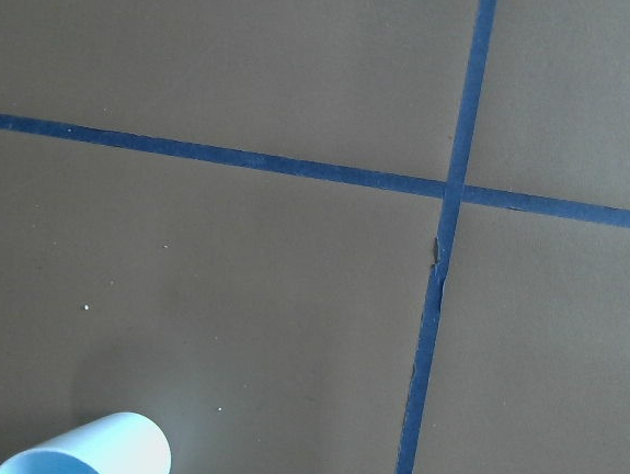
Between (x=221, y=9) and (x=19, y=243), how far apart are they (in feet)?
0.66

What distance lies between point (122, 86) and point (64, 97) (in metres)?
0.04

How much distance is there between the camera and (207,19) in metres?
0.32

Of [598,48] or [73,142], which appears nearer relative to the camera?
[598,48]

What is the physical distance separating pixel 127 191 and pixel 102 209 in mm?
20

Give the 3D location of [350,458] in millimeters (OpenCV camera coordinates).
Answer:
(21, 135, 310)

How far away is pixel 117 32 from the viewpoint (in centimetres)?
32.2

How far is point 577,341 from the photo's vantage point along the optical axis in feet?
0.98

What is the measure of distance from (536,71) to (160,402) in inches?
12.02

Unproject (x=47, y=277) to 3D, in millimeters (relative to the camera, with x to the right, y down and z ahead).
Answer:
(-174, 26, 327)

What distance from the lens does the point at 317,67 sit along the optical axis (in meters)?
0.31

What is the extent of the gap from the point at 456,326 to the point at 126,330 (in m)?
0.21

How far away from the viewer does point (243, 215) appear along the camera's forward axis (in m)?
0.32

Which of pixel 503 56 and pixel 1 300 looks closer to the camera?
pixel 503 56

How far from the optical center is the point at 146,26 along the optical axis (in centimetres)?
32.0

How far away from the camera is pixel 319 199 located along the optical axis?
31.1cm

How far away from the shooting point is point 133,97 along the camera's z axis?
32.1 cm

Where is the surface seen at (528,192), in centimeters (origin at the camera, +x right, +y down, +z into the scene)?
(12.6, -2.6, 30.1)

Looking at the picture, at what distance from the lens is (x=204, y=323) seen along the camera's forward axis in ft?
1.04

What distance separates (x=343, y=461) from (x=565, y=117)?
24.4cm

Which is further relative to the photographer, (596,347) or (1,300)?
(1,300)
